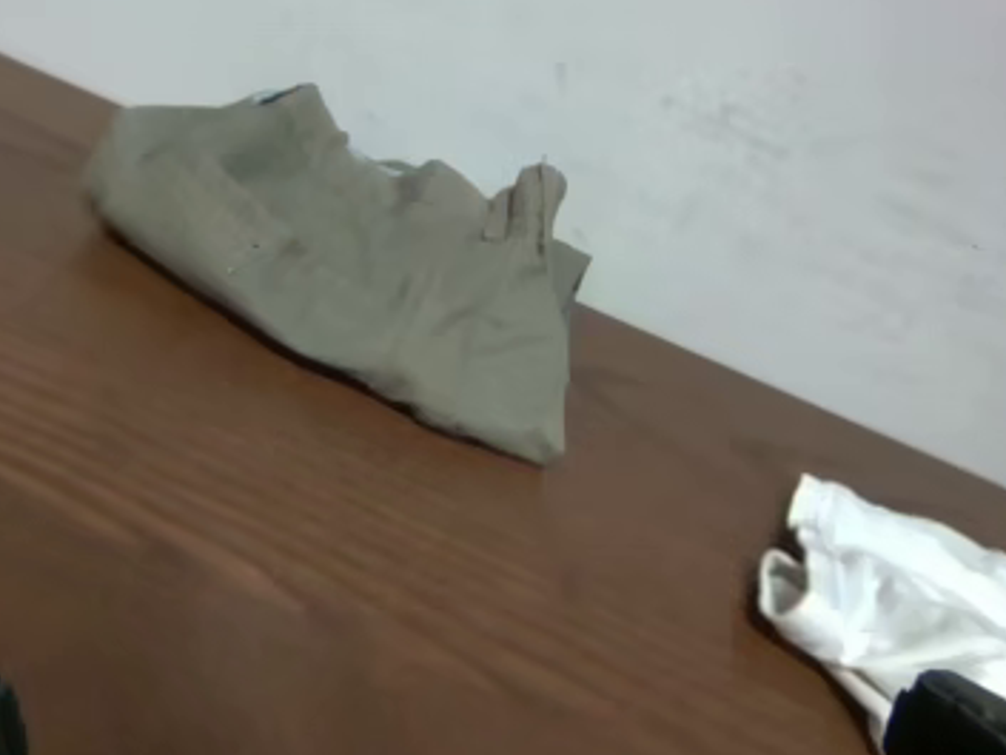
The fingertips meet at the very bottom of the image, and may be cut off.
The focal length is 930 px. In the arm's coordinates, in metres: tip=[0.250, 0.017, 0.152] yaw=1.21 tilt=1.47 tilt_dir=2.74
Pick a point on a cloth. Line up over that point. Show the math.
Cloth: at (408, 277)
Spot straight below the gripper: below the picture
Offset right in the picture ≈ 0.020 m
Offset up in the picture ≈ 0.359 m
Picture right, in the arm's axes = (cos(yaw), sin(yaw)) = (cos(1.21), sin(1.21)) = (0.353, 0.936)
Picture up, in the arm's axes = (-sin(yaw), cos(yaw)) = (-0.936, 0.353)
Move = offset right * picture right + offset up * picture up = 0.020 * (0.353, 0.936) + 0.359 * (-0.936, 0.353) = (-0.329, 0.145) m
New position = tip + move = (0.250, 0.017) + (-0.329, 0.145) = (-0.079, 0.162) m
Distance to move = sqrt((-0.329)^2 + 0.145^2) = 0.360 m
Already lined up (within 0.02 m)? 0.360 >= 0.02, so no
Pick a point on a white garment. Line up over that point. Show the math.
White garment: at (901, 602)
Spot straight below the gripper: below the picture
Offset right in the picture ≈ 0.265 m
Offset up in the picture ≈ 0.238 m
Picture right, in the arm's axes = (cos(yaw), sin(yaw)) = (cos(1.21), sin(1.21)) = (0.353, 0.936)
Picture up, in the arm's axes = (-sin(yaw), cos(yaw)) = (-0.936, 0.353)
Move = offset right * picture right + offset up * picture up = 0.265 * (0.353, 0.936) + 0.238 * (-0.936, 0.353) = (-0.129, 0.332) m
New position = tip + move = (0.250, 0.017) + (-0.129, 0.332) = (0.121, 0.349) m
Distance to move = sqrt((-0.129)^2 + 0.332^2) = 0.356 m
Already lined up (within 0.02 m)? 0.356 >= 0.02, so no
